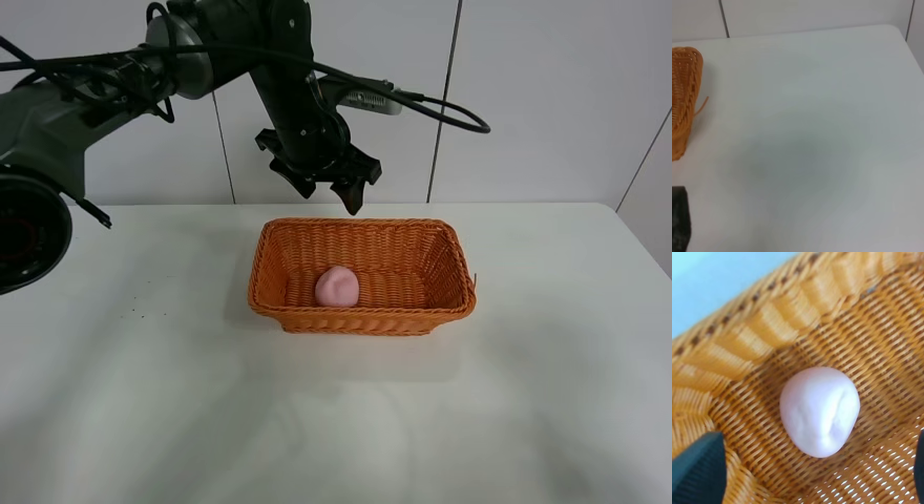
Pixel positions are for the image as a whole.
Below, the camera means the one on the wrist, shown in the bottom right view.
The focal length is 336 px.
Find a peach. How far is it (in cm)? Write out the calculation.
Position in the image: (820, 411)
Edges: (798, 447), (837, 370)
Size in the image = sqrt((837 - 798)^2 + (447 - 370)^2) = 86 px
Physical size ≈ 6.5 cm
Depth = focal length * physical size / size in the image = 336 * 6.5 / 86 = 25.4 cm
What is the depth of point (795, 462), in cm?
28.3
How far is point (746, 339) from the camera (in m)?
0.22
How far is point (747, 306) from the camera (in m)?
0.18
